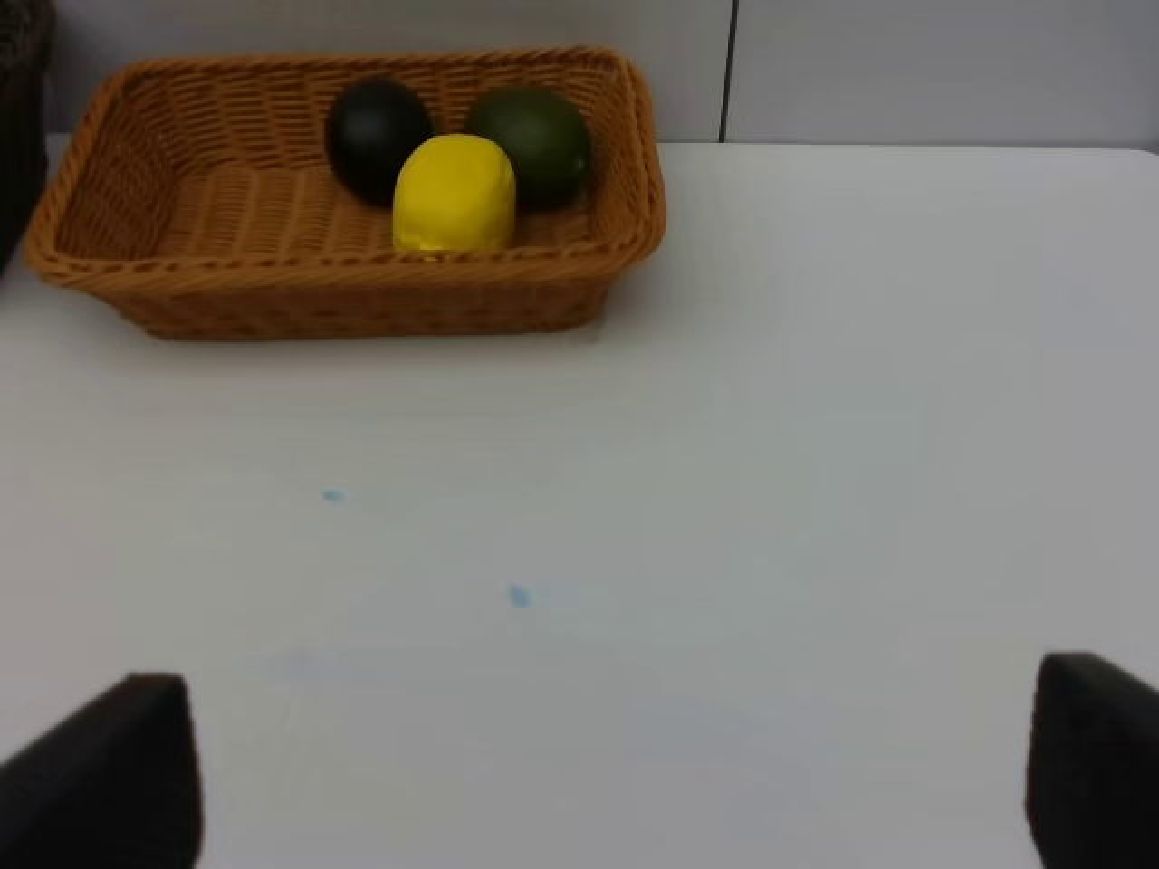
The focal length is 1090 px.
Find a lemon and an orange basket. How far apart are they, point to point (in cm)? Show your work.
Lemon: at (455, 198), depth ≈ 51.7 cm
Orange basket: at (346, 299), depth ≈ 50.5 cm
Offset across the image ≈ 7.0 cm
Depth offset = 51.7 − 50.5 = 1.2 cm
Straight-line distance = √(offset across the image² + depth offset²) = √(7.0² + 1.2²) = 7.1 cm
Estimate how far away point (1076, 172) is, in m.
0.64
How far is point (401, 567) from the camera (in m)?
0.45
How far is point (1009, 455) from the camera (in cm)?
48.9
